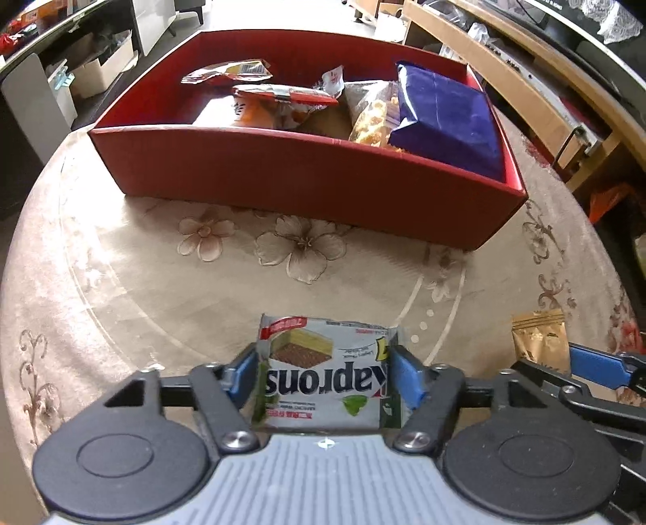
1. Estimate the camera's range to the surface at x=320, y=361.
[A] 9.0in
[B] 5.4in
B
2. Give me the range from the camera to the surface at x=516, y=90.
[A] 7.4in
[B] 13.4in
B
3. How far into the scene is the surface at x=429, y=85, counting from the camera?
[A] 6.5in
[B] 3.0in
A
